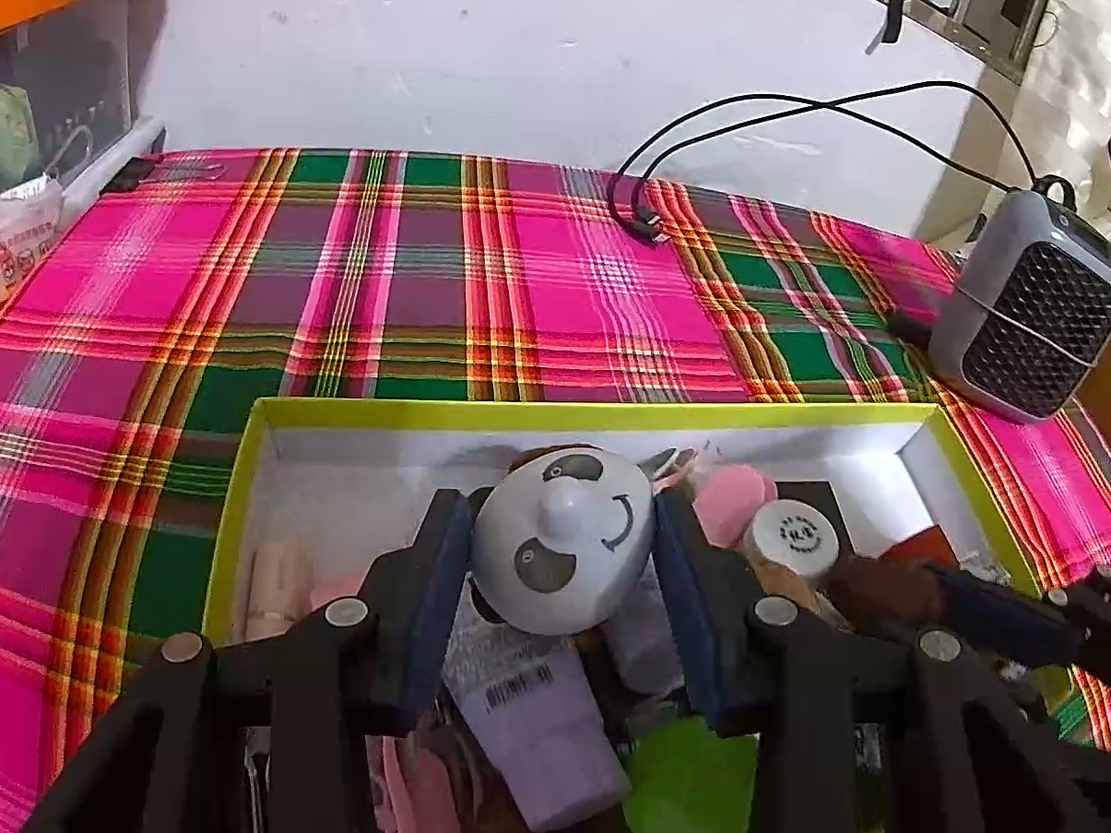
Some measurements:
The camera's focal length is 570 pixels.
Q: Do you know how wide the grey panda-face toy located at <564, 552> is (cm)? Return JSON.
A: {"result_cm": 3.7}
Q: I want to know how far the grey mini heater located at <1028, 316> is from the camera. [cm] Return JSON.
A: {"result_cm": 23.9}
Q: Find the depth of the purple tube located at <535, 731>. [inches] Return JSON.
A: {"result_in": 3.7}
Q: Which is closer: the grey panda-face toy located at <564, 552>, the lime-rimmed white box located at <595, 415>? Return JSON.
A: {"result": "grey panda-face toy"}
